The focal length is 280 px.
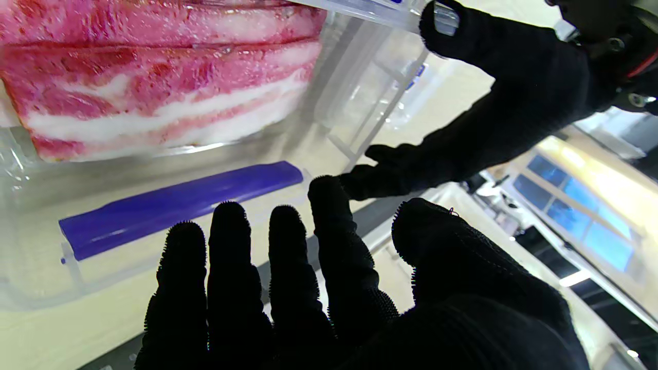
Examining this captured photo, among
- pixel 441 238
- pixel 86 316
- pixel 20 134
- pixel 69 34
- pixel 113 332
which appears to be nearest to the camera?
pixel 441 238

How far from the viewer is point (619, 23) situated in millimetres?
157

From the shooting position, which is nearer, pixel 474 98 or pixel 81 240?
pixel 81 240

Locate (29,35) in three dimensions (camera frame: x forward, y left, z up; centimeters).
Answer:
(9.0, 9.5, 5.0)

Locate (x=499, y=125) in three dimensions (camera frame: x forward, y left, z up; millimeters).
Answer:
(163, -106, 36)

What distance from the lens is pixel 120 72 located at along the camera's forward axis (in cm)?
11.0

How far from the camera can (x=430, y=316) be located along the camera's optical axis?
1.92 inches

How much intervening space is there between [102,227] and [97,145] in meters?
0.044

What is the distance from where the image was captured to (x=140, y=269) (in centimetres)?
26.3

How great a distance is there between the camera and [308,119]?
0.847ft

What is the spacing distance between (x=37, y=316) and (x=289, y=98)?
0.263 m

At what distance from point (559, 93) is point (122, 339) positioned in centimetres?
49.7

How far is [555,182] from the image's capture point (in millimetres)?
1420

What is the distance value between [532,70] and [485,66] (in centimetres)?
2.4

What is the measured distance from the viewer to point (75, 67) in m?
0.100

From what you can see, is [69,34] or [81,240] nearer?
[69,34]

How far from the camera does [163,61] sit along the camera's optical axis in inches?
4.56

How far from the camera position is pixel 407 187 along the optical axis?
19.4 centimetres

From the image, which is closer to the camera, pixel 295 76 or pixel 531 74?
pixel 531 74

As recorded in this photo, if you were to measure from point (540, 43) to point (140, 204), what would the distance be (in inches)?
8.83

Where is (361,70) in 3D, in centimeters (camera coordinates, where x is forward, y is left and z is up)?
(25.2, -3.8, 10.4)

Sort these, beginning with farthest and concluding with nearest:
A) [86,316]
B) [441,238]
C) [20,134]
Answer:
[86,316]
[20,134]
[441,238]

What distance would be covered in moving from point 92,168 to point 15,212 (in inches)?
1.68
